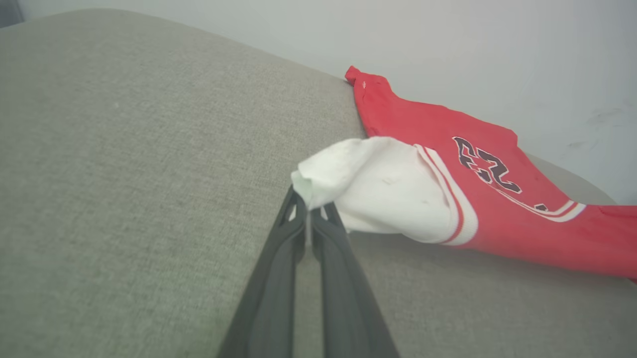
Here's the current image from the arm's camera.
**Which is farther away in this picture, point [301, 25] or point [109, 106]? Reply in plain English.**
Comparing point [109, 106] and point [301, 25], the more distant object is point [301, 25].

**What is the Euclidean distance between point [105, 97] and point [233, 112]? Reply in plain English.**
The distance from point [105, 97] to point [233, 112] is 9.9 cm.

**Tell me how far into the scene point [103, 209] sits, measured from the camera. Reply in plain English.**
Point [103, 209] sits 13.4 cm from the camera.

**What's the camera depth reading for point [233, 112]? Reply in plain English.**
Point [233, 112] appears at a camera distance of 22.5 cm.

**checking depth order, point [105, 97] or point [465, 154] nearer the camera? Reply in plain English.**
Of point [105, 97] and point [465, 154], the lower depth value goes to point [105, 97].

